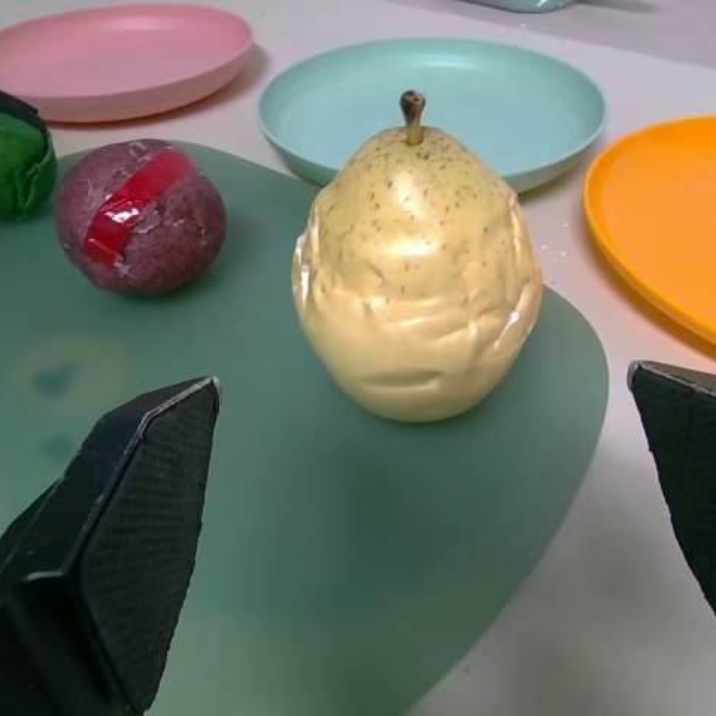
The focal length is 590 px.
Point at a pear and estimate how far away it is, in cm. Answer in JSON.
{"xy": [415, 275], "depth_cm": 14.0}
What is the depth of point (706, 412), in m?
0.079
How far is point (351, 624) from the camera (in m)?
0.143
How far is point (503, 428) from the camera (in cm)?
18.5
